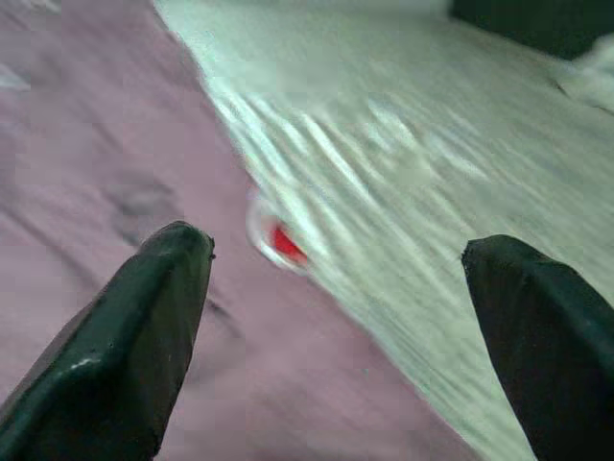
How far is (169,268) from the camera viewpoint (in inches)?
2.92

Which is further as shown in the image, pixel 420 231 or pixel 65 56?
pixel 65 56

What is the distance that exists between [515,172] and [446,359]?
12.60 inches

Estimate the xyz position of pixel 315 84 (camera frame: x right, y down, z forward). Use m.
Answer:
(0.012, -0.217, 0.594)

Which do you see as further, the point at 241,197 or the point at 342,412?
the point at 241,197

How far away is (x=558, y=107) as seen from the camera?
76.4 cm

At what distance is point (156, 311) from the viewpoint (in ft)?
0.218

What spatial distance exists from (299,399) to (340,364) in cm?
3.3

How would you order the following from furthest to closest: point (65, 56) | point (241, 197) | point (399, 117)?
point (399, 117) > point (65, 56) > point (241, 197)

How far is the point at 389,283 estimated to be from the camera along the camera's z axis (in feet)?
0.954

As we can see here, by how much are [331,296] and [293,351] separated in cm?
5.3

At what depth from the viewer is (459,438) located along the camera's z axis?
0.209 m

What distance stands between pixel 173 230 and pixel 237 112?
410 mm

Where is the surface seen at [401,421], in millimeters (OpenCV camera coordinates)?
(50, 102, 211)

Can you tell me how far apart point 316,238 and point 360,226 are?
4.6 centimetres

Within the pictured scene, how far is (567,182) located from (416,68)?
0.412m

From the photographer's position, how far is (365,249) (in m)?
0.317

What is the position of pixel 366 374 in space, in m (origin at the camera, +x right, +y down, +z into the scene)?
(0.035, 0.084, 0.230)

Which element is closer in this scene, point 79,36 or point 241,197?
point 241,197

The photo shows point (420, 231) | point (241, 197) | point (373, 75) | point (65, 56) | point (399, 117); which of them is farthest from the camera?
point (373, 75)

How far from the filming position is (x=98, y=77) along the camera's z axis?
1.377 feet

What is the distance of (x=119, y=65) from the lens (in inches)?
17.96

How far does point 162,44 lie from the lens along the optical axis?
56.8 cm
